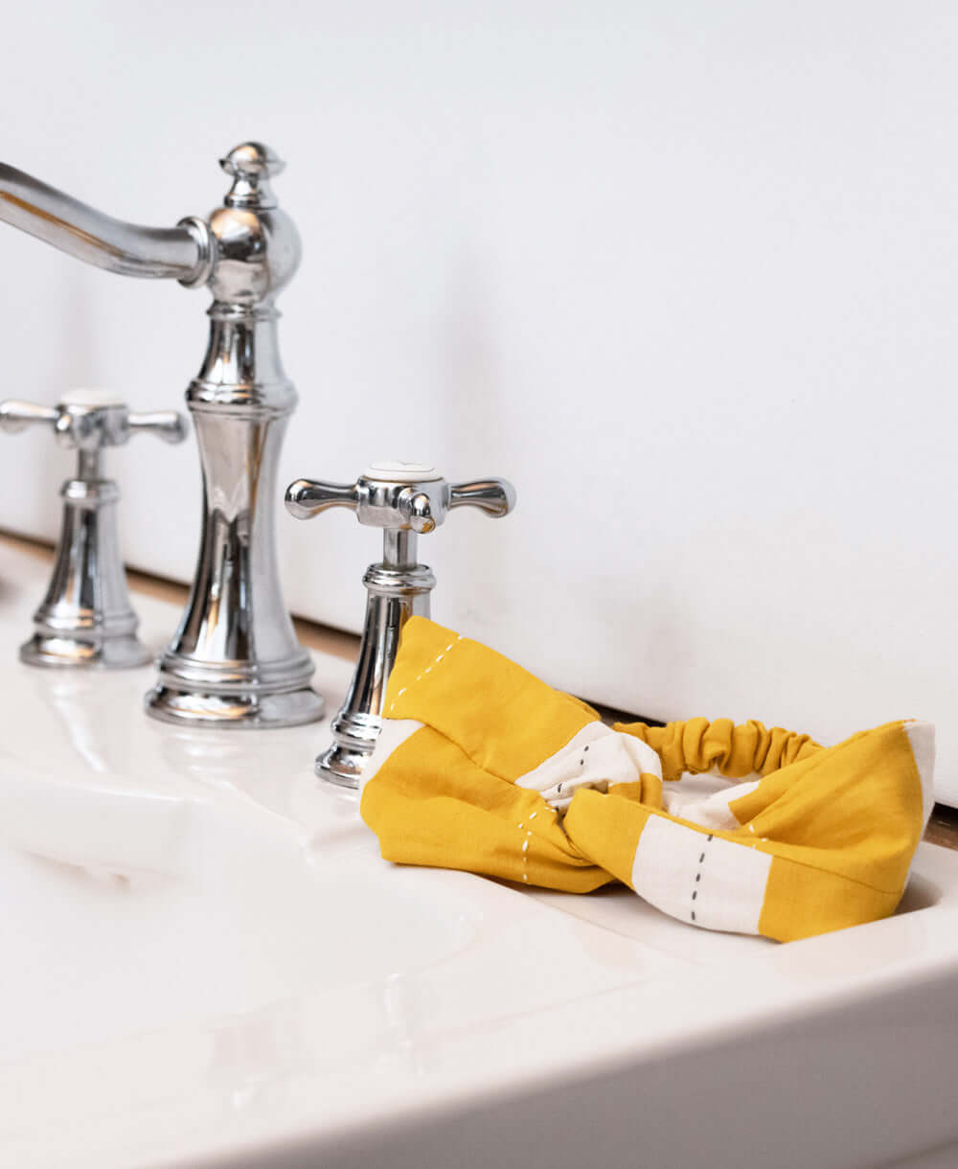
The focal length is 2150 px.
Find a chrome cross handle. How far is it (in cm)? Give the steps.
Pixel: (387, 583)
Edge pixels: (342, 786), (415, 463)
Apparent size = √((415 - 342)² + (786 - 463)²) = 331 px
Physical size ≈ 11.6 cm
Depth = focal length × physical size / apparent size = 2150 × 11.6 / 331 = 75.3 cm
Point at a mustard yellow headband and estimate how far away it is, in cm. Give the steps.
Pixel: (642, 800)
Edge pixels: (379, 748), (913, 851)
Apparent size = √((913 - 379)² + (851 - 748)²) = 544 px
Physical size ≈ 16.9 cm
Depth = focal length × physical size / apparent size = 2150 × 16.9 / 544 = 66.8 cm
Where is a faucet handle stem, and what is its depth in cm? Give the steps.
Pixel: (319, 497)
Edge pixels: (286, 500), (358, 493)
Apparent size = √((358 - 286)² + (500 - 493)²) = 72 px
Physical size ≈ 2.5 cm
Depth = focal length × physical size / apparent size = 2150 × 2.5 / 72 = 74.7 cm
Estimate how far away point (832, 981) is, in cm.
58.3
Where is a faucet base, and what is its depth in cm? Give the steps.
Pixel: (235, 695)
Edge pixels: (148, 695), (319, 695)
Apparent size = 319 - 148 = 171 px
Physical size ≈ 6.7 cm
Depth = focal length × physical size / apparent size = 2150 × 6.7 / 171 = 84.2 cm
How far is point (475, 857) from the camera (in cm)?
67.0
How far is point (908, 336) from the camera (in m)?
0.729
